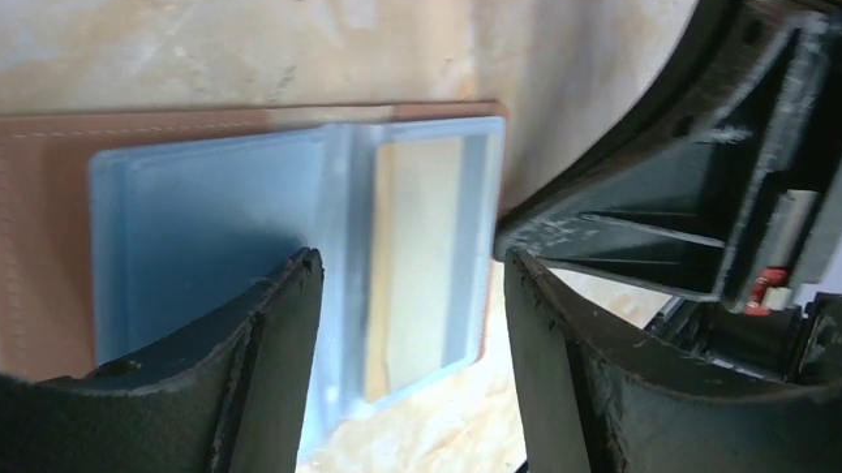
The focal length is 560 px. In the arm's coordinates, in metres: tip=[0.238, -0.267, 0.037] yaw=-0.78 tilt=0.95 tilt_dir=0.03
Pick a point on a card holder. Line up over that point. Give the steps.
Card holder: pixel (31, 257)
Where the gripper would land: (352, 242)
Gap right in the picture ≈ -0.079 m
Gap up in the picture ≈ 0.015 m (as if seen from straight overhead; perspective puts the point's pixel below the landing spot)
Picture right, in the arm's axes = (cos(yaw), sin(yaw)) = (cos(-0.78), sin(-0.78)) = (0.711, -0.703)
Picture up, in the arm's axes = (-sin(yaw), cos(yaw)) = (0.703, 0.711)
Move = gap right × picture right + gap up × picture up = -0.079 × (0.711, -0.703) + 0.015 × (0.703, 0.711) = (-0.046, 0.066) m
Goal = tip + move = (0.238, -0.267) + (-0.046, 0.066) = (0.192, -0.201) m
Distance to move = √((-0.046)² + 0.066²) = 0.080 m
Lined up before moving (within 0.02 m)? 0.080 ≥ 0.02, so no
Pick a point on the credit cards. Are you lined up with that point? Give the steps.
Credit cards: pixel (201, 223)
Where the gripper would land: (352, 242)
Gap right in the picture ≈ -0.045 m
Gap up in the picture ≈ 0.014 m
Picture right, in the arm's axes = (cos(yaw), sin(yaw)) = (cos(-0.78), sin(-0.78)) = (0.711, -0.703)
Picture up, in the arm's axes = (-sin(yaw), cos(yaw)) = (0.703, 0.711)
Move = gap right × picture right + gap up × picture up = -0.045 × (0.711, -0.703) + 0.014 × (0.703, 0.711) = (-0.022, 0.042) m
Goal = tip + move = (0.238, -0.267) + (-0.022, 0.042) = (0.216, -0.225) m
Distance to move = √((-0.022)² + 0.042²) = 0.047 m
Lined up (within 0.02 m)? 0.047 ≥ 0.02, so no
